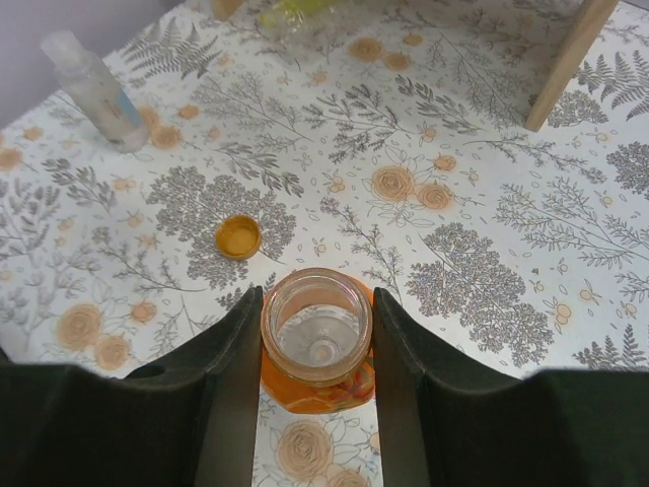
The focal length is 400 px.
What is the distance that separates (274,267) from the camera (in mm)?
346

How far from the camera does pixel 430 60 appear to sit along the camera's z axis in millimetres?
436

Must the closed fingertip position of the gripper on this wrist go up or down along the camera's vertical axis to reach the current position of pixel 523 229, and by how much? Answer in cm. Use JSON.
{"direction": "up", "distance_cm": 3.5}

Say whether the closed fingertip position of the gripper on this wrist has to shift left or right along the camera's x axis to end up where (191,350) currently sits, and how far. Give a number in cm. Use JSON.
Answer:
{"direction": "left", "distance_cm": 2.9}

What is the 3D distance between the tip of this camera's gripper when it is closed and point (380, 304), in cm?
3.1

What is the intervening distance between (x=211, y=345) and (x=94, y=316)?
303 mm

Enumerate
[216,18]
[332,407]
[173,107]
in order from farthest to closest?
[216,18] > [173,107] > [332,407]

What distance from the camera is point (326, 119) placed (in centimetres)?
41.1

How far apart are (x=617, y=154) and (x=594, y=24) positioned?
0.139 meters

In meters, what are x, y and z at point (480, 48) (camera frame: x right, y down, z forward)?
(0.173, -0.222, 0.439)

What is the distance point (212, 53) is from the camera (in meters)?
0.465

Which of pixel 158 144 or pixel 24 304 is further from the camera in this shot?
pixel 158 144

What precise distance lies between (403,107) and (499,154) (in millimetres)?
108

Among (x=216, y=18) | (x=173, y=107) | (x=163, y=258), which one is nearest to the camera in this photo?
(x=163, y=258)

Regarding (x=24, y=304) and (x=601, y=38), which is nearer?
(x=24, y=304)

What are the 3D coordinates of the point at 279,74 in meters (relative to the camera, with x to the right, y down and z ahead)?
(-0.051, -0.193, 0.442)

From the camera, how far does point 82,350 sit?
0.327m

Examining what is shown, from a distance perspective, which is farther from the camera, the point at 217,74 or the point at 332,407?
the point at 217,74

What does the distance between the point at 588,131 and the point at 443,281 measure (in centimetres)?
21.9

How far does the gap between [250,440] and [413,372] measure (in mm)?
50

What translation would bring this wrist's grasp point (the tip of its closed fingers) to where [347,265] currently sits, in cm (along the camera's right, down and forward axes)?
(2.1, -0.4, 19.4)

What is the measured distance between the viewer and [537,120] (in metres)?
0.375

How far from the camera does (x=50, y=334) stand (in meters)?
0.335

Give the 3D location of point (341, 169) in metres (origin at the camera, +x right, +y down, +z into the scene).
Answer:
(0.016, -0.075, 0.384)

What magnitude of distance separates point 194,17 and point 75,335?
399mm

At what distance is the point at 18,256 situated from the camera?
1.208 feet

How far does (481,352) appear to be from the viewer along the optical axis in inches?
12.04
